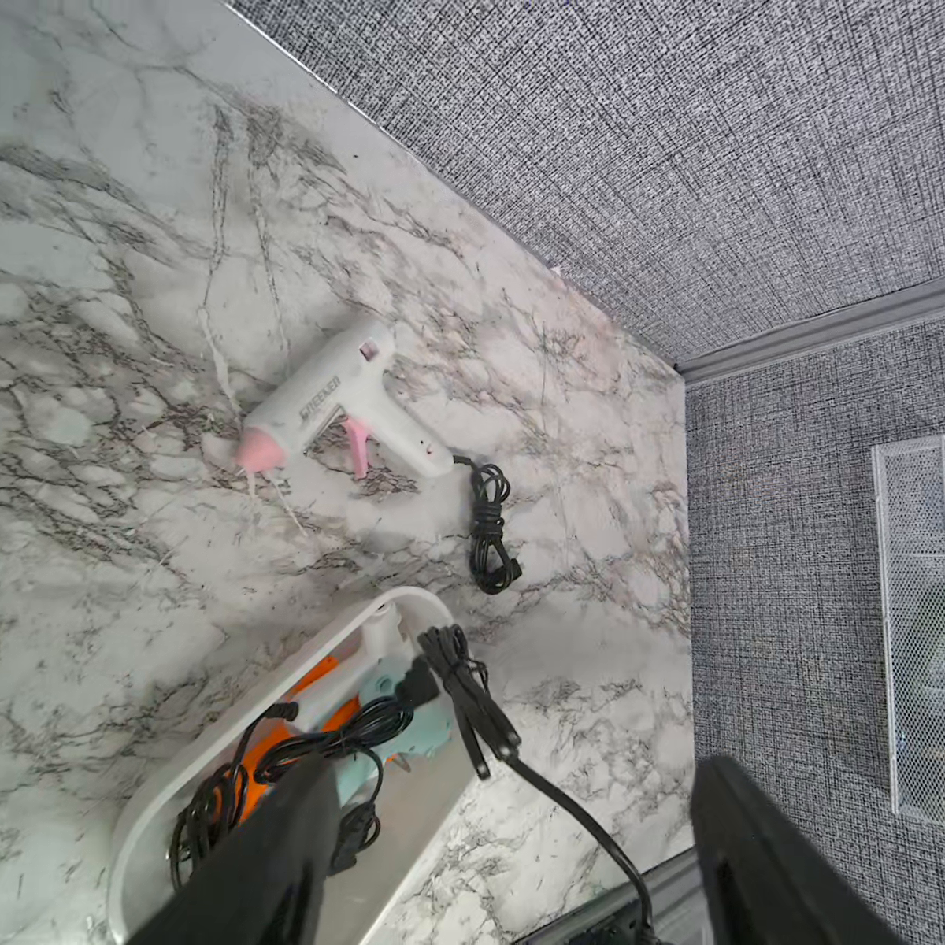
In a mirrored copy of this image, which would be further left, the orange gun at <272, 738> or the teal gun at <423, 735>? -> the teal gun
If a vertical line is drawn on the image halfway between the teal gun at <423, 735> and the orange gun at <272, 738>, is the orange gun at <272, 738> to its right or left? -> left
